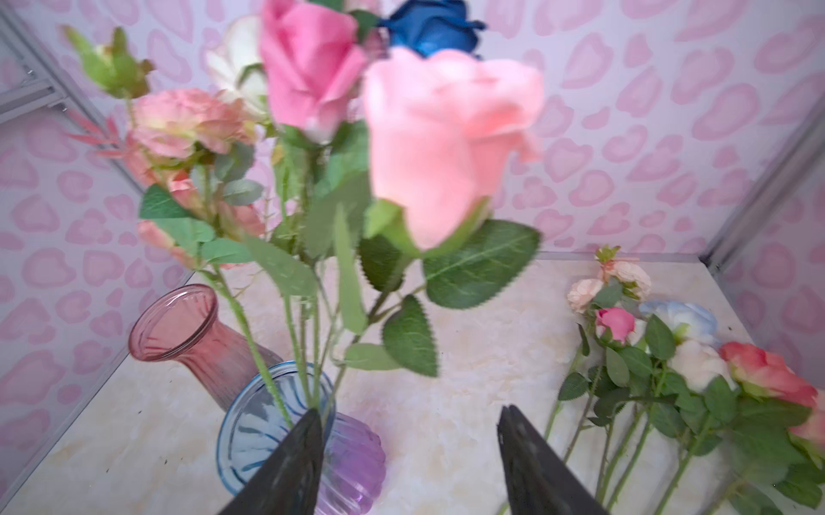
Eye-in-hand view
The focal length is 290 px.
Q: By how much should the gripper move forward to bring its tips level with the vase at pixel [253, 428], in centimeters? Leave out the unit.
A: 10.5
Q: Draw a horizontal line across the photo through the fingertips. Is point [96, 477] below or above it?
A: below
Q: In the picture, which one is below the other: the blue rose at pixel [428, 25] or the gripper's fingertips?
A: the gripper's fingertips
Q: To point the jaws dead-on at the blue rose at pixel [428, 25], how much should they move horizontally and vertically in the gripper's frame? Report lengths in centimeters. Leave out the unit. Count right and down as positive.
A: [+1.2, -12.3]
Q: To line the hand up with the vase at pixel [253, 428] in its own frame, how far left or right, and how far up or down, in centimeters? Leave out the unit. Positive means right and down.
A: [-13.6, +15.4]
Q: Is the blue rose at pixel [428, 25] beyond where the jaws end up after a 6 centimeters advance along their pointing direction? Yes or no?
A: yes
